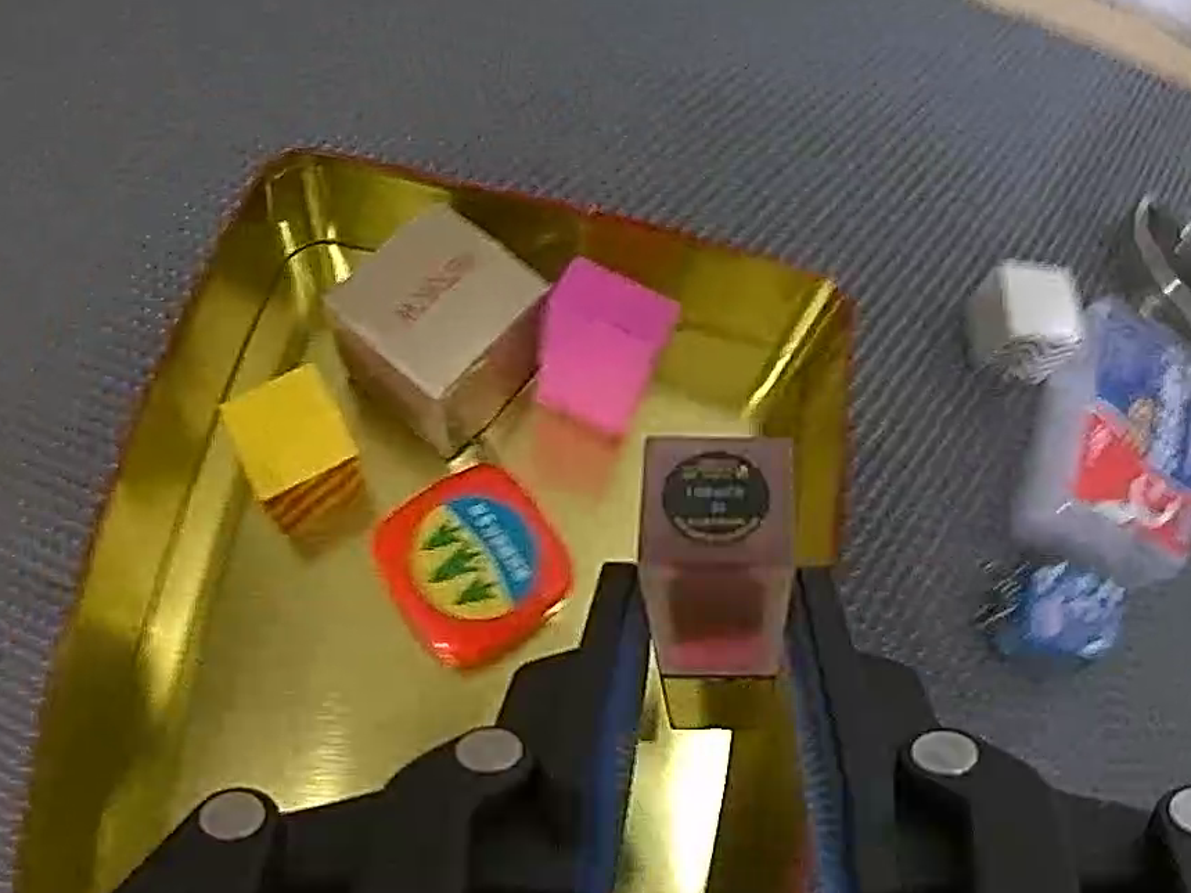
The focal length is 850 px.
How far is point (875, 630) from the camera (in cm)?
25.7
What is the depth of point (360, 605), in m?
0.221
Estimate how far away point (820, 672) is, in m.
0.096
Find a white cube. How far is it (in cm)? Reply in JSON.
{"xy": [1022, 313], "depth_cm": 28.7}
